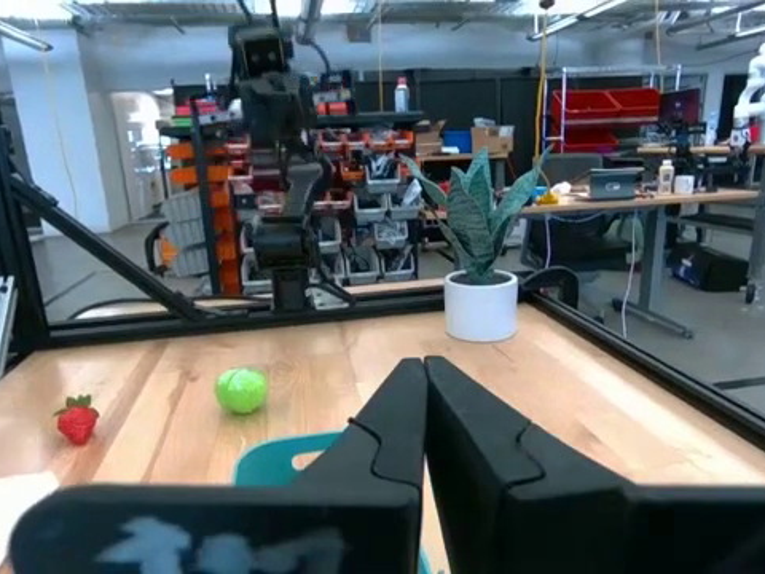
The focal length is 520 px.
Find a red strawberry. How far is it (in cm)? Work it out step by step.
Position in the image: (75, 416)
Endpoints: (77, 397), (77, 444)
Size in the image = 444 - 397 = 47 px
Real size ≈ 4.2 cm
Distance = focal length × real size / size in the image = 520 × 4.2 / 47 = 46.5 cm
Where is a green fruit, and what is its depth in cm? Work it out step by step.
Position in the image: (243, 383)
Endpoints: (215, 391), (266, 391)
Size in the image = 266 - 215 = 51 px
Real size ≈ 4.9 cm
Distance = focal length × real size / size in the image = 520 × 4.9 / 51 = 50.0 cm
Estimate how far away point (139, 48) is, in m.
4.76
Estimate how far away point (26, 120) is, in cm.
473.6
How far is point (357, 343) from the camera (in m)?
0.68
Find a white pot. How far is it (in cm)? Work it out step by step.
Position in the image: (480, 303)
Endpoints: (445, 306), (515, 306)
Size in the image = 515 - 445 = 70 px
Real size ≈ 9.0 cm
Distance = focal length × real size / size in the image = 520 × 9.0 / 70 = 66.9 cm
